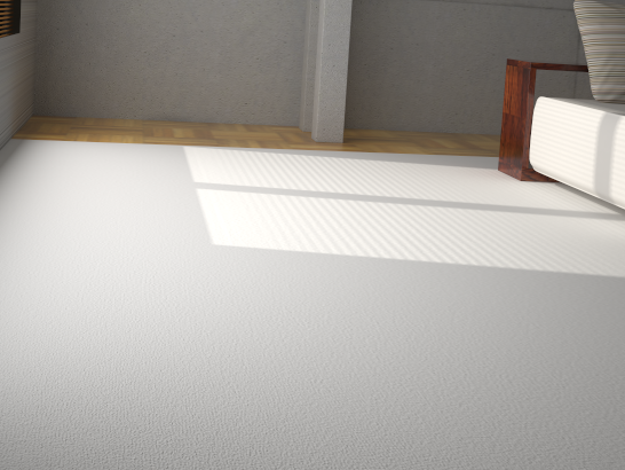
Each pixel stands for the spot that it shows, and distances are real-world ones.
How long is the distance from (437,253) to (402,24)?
4.44 metres

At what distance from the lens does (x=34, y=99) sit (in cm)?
779

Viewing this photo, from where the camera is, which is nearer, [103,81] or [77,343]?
[77,343]

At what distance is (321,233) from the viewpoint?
431cm

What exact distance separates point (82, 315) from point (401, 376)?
3.20ft

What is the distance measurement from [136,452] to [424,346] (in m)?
1.03

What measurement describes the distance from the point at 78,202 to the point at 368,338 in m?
2.12

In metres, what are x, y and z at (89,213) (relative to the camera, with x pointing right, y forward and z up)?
(-0.96, 4.42, 0.10)

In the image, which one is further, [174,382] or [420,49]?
[420,49]

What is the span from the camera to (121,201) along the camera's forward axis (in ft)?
15.5

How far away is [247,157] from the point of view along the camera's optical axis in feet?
20.7

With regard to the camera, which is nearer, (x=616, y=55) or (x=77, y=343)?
(x=77, y=343)

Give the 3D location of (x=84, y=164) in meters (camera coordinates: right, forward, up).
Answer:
(-1.27, 5.69, 0.40)

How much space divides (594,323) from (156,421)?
1556 mm

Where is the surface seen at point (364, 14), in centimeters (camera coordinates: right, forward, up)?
(42, 806, 178)

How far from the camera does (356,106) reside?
8222 millimetres

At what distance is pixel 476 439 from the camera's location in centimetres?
232

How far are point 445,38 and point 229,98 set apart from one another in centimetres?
185

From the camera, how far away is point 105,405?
2.40 m

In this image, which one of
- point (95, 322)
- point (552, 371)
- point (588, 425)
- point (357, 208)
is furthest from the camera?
point (357, 208)

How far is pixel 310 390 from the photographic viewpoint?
2558 mm

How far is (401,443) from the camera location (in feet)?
7.50

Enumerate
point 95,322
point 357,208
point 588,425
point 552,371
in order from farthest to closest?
point 357,208
point 95,322
point 552,371
point 588,425
